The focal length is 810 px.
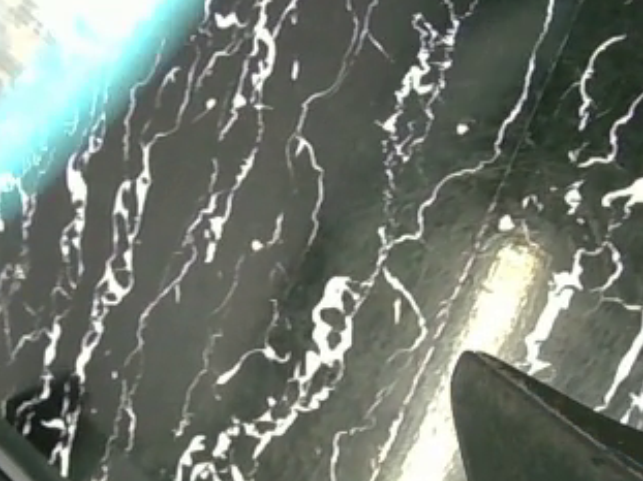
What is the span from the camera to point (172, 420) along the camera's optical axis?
18.13 inches

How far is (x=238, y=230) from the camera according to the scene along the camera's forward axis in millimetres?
446

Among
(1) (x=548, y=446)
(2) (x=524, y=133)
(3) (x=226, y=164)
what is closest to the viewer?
(1) (x=548, y=446)

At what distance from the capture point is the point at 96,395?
498 mm

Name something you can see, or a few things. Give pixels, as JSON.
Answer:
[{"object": "zipper", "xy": [98, 67]}]

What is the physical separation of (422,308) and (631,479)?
0.29 meters

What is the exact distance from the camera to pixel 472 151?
1.232ft

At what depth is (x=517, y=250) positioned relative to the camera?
360mm

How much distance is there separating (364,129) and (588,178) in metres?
0.11

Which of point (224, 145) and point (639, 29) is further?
point (224, 145)

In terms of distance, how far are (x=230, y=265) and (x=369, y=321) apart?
92 mm

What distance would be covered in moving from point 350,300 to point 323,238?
0.116ft

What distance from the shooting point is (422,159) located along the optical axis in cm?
38.9

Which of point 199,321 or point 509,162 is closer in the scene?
point 509,162

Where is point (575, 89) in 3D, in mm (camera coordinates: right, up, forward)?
(105, 63, 353)

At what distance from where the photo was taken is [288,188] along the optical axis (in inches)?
16.90

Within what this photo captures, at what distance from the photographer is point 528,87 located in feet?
1.20

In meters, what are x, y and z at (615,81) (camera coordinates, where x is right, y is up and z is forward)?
(0.118, 0.064, 0.345)
